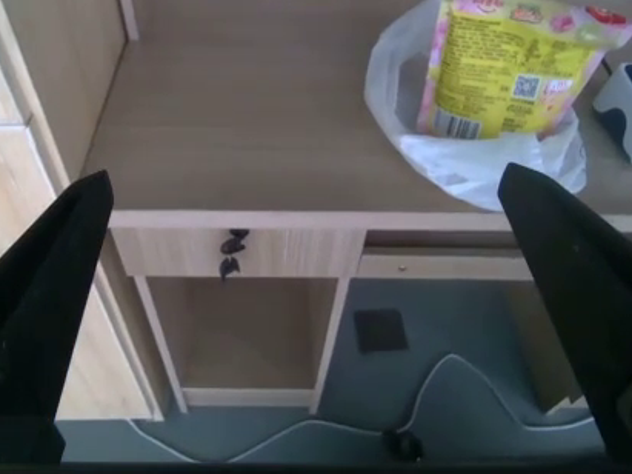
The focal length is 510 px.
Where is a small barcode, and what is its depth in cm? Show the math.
Pixel: (452, 126)
Opposite edges: (436, 120), (477, 135)
Apparent size = √((477 − 436)² + (135 − 120)²) = 44 px
Physical size ≈ 4.6 cm
Distance = focal length × physical size ÷ apparent size = 510 × 4.6 ÷ 44 = 53.3 cm
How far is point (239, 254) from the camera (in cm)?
59.4
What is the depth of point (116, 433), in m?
1.015
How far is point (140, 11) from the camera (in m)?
0.717
